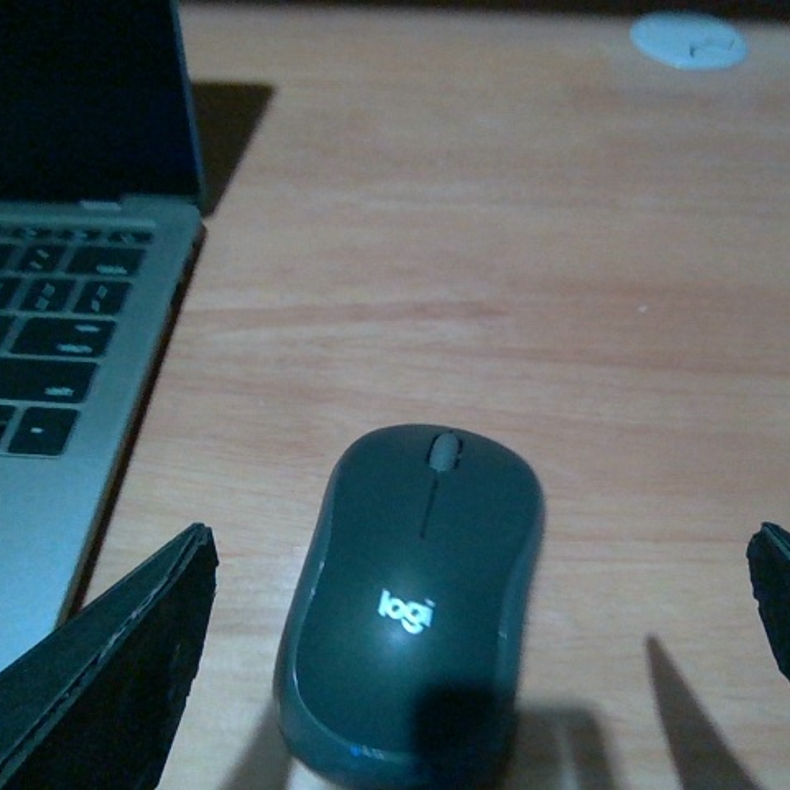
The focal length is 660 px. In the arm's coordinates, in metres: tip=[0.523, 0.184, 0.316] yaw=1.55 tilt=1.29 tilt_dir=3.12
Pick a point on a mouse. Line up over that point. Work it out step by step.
Mouse: pixel (415, 568)
Going straight down, the gripper lands at: (460, 676)
Error right in the picture ≈ -0.009 m
Error up in the picture ≈ 0.022 m
Picture right, in the arm's axes = (cos(yaw), sin(yaw)) = (cos(1.55), sin(1.55)) = (0.021, 1.000)
Picture up, in the arm's axes = (-sin(yaw), cos(yaw)) = (-1.000, 0.021)
Move = error right · picture right + error up · picture up = -0.009 · (0.021, 1.000) + 0.022 · (-1.000, 0.021) = (-0.022, -0.009) m
Goal = tip + move = (0.523, 0.184) + (-0.022, -0.009) = (0.501, 0.175) m
Length of the move = √((-0.022)² + (-0.009)²) = 0.024 m
Lined up before the move (within 0.02 m)? 0.024 ≥ 0.02, so no
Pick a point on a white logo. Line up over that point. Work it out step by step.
White logo: pixel (405, 609)
Going straight down, the gripper lands at: (460, 676)
Error right in the picture ≈ -0.012 m
Error up in the picture ≈ 0.013 m
Picture right, in the arm's axes = (cos(yaw), sin(yaw)) = (cos(1.55), sin(1.55)) = (0.021, 1.000)
Picture up, in the arm's axes = (-sin(yaw), cos(yaw)) = (-1.000, 0.021)
Move = error right · picture right + error up · picture up = -0.012 · (0.021, 1.000) + 0.013 · (-1.000, 0.021) = (-0.013, -0.012) m
Goal = tip + move = (0.523, 0.184) + (-0.013, -0.012) = (0.510, 0.172) m
Length of the move = √((-0.013)² + (-0.012)²) = 0.018 m
Lined up before the move (within 0.02 m)? 0.018 < 0.02, so yes
